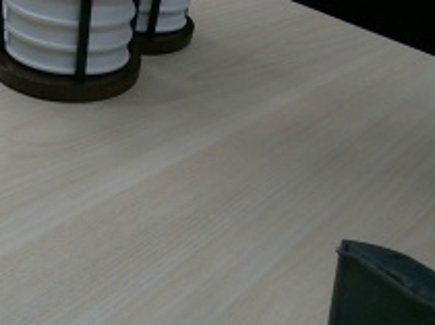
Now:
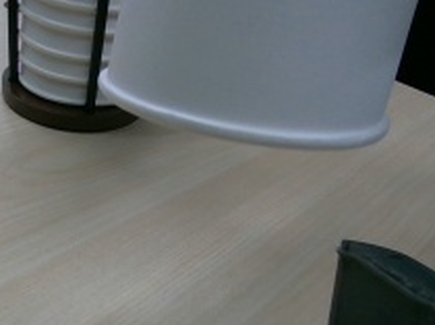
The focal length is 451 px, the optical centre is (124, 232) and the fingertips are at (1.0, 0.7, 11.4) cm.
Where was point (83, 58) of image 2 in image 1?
[72, 24]
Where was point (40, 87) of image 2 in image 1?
[27, 56]
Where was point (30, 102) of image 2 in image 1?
[17, 72]
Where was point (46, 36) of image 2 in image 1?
[32, 1]
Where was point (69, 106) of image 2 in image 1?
[58, 75]
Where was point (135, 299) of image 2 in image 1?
[130, 272]
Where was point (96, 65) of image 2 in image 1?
[85, 31]
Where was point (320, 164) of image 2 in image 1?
[320, 129]
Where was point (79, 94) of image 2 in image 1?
[69, 62]
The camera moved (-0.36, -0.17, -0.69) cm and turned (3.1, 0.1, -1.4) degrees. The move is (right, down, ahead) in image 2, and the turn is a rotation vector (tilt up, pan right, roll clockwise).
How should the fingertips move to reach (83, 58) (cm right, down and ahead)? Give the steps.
Same point in image 1: (72, 24)
Lens distortion: small
With the camera's turn undone = (72, 24) rotated by (-3.1, -0.1, 1.4) degrees = (77, 52)
Parallax in x = 77 − 83 = -6 px, too small to triangulate
Estimated depth ≈ 27.5 cm
Right of the camera = (x − centre x) × depth / focal length = (83 − 124) × 27.5 / 451 = -2.5 cm
Down from the camera = (y − centre y) × depth / focal length = (58 − 232) × 27.5 / 451 = -10.6 cm
Offset = (right, down, depth) − fingertips = (-2.5, -10.6, 27.5) − (1.0, 0.7, 11.4) = (-3.5, -11.3, 16.1) cm
Between the fingers? no
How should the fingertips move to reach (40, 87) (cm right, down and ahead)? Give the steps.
Same point in image 1: (27, 56)
Lens distortion: small
With the camera's turn undone = (27, 56) rotated by (-3.1, -0.1, 1.4) degrees = (32, 81)
Parallax in x = 32 − 40 = -8 px, too small to triangulate
Estimated depth ≈ 29.7 cm
Right of the camera = (x − centre x) × depth / focal length = (40 − 124) × 29.7 / 451 = -5.5 cm
Down from the camera = (y − centre y) × depth / focal length = (87 − 232) × 29.7 / 451 = -9.5 cm
Offset = (right, down, depth) − fingertips = (-5.5, -9.5, 29.7) − (1.0, 0.7, 11.4) = (-6.5, -10.2, 18.3) cm
Between the fingers? no
